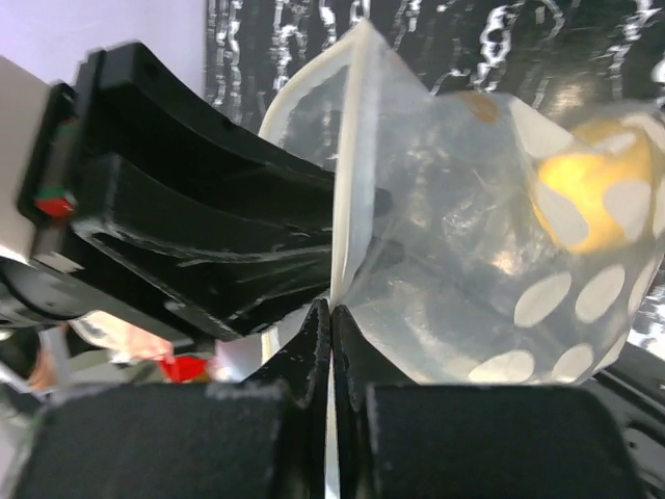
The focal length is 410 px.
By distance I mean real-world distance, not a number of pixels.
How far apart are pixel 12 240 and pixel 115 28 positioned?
717mm

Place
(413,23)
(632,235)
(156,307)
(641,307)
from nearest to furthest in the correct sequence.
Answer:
(156,307) → (632,235) → (641,307) → (413,23)

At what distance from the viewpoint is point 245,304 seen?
166 millimetres

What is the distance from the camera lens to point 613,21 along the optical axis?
0.883 feet

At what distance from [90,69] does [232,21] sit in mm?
580

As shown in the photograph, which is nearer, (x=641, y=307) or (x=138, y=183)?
(x=138, y=183)

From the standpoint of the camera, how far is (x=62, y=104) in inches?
4.77

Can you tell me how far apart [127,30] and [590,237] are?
0.750 meters

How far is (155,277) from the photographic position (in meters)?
0.122

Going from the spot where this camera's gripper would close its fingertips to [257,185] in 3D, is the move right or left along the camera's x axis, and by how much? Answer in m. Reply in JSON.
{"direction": "left", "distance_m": 0.029}

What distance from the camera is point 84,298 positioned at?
0.409 feet

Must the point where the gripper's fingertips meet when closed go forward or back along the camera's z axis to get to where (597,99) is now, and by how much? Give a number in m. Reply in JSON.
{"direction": "forward", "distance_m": 0.136}

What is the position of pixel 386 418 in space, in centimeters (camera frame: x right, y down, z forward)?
(0.5, 1.6, 3.9)

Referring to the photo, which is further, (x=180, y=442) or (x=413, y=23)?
(x=413, y=23)

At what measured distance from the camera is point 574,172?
223 mm

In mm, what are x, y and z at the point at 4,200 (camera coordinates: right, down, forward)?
(-85, -14, 103)

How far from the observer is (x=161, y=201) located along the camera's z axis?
4.43 inches

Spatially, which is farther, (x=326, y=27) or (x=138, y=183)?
(x=326, y=27)

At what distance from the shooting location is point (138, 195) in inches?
4.17

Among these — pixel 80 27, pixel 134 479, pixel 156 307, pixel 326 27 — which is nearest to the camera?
pixel 134 479

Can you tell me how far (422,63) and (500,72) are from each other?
0.081m

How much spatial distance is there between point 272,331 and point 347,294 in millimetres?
59

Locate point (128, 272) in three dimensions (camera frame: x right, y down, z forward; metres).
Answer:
(-0.068, 0.006, 0.132)

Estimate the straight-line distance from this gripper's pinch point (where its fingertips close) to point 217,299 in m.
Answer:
0.045

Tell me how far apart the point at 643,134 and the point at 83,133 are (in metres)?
0.297

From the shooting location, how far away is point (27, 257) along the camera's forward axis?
0.342 feet

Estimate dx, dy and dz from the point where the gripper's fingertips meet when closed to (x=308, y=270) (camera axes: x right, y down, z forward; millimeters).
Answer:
(-10, -12, 18)
